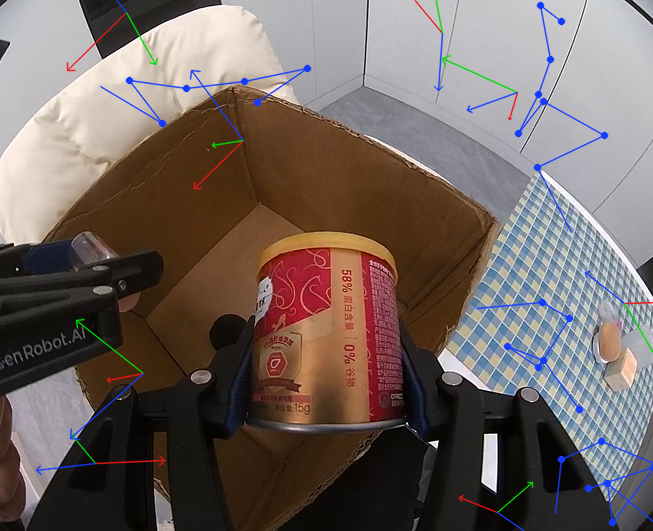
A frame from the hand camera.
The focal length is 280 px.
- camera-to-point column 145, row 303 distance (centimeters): 33.4
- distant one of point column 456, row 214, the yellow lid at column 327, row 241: point column 456, row 214
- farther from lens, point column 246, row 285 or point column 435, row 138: point column 435, row 138
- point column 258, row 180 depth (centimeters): 37.4
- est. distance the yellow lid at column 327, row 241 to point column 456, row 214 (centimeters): 14.9
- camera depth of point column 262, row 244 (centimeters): 39.9
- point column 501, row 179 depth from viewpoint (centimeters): 99.4
